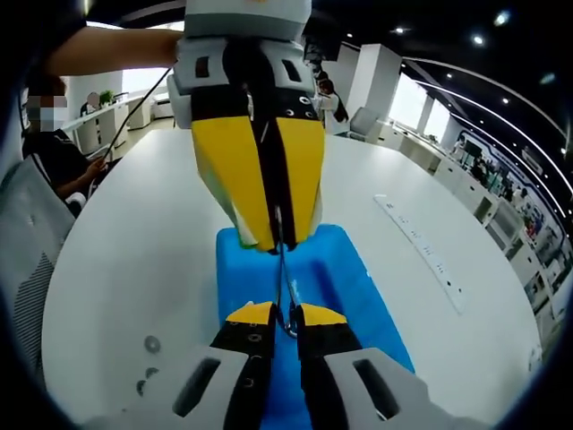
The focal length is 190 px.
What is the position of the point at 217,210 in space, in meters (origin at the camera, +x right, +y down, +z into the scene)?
(-0.098, -0.011, 0.248)

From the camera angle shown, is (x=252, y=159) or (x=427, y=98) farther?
(x=427, y=98)

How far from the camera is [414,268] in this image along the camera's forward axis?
0.23 meters

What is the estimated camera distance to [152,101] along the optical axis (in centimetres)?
273.3

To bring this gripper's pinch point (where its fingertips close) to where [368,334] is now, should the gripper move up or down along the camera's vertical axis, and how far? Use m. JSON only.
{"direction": "down", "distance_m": 0.037}

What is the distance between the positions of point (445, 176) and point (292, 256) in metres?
2.60

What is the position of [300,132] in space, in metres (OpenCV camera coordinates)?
(0.005, -0.034, 0.068)

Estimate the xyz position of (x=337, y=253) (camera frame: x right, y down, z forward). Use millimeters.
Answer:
(50, 34, 184)

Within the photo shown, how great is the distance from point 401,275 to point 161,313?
11.23 inches

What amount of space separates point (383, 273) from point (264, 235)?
21.5 cm

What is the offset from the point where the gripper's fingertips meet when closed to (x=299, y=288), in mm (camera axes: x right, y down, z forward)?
(7, 9, 57)

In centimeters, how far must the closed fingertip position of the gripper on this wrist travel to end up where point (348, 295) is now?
6.5

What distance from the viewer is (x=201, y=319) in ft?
0.45

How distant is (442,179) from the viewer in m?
1.80

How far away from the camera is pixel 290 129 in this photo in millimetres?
67

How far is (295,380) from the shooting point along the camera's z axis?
0.363 feet

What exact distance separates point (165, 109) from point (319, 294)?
4642 mm

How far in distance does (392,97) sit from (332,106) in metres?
2.63

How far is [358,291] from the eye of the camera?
151 millimetres

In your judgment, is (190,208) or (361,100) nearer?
(190,208)

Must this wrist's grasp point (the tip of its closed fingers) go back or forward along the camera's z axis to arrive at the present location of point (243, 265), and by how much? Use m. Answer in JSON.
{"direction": "forward", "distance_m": 0.055}

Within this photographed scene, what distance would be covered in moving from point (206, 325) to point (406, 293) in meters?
0.23

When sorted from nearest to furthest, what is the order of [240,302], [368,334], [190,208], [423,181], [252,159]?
1. [252,159]
2. [368,334]
3. [240,302]
4. [190,208]
5. [423,181]

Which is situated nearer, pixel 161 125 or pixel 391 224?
pixel 391 224

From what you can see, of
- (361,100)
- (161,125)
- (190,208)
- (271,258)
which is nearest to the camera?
(271,258)

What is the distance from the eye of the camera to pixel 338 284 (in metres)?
0.18

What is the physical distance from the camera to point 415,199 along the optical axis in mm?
425
